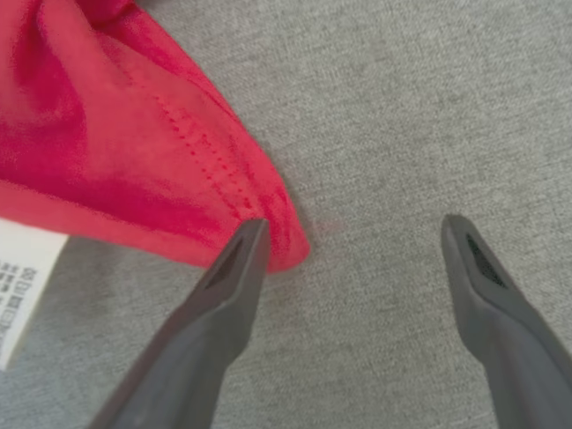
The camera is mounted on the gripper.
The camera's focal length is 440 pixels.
**Question:** closest to cam between pixel (162, 78) and pixel (204, 351)?
**Answer:** Pixel (204, 351)

**Question:** Checking: how far is pixel (429, 375) from my camera right now, in cm?
**Answer:** 11.1 cm

**Question:** Pixel (260, 153) farther than pixel (203, 383) by, in cm?
**Answer:** 4.4 cm

**Question:** camera to pixel (308, 220) distance pls
Report lengths in cm.
**Answer:** 12.0 cm

**Question:** Could you tell me how far apart pixel (308, 220) and pixel (349, 55) really are, in cm?
**Answer:** 4.9 cm

**Question:** camera to pixel (349, 55) distance pls
Report lengths in cm.
**Answer:** 12.2 cm

